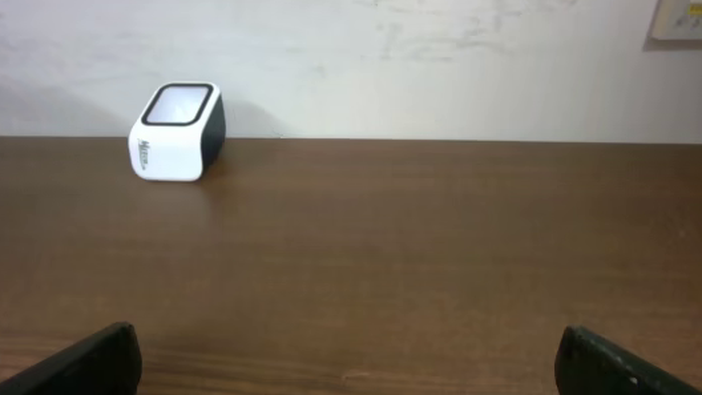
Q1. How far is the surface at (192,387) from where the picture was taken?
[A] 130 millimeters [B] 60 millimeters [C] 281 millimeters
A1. C

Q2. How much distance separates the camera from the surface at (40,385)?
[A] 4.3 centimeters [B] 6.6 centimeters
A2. B

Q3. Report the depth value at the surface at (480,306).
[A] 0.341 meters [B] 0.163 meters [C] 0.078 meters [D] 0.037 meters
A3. A

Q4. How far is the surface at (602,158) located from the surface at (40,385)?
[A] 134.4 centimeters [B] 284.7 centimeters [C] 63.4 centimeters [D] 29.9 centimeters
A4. C

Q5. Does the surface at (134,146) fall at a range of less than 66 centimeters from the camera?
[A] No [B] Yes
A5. B

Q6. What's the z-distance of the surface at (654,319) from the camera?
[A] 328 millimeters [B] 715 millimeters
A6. A

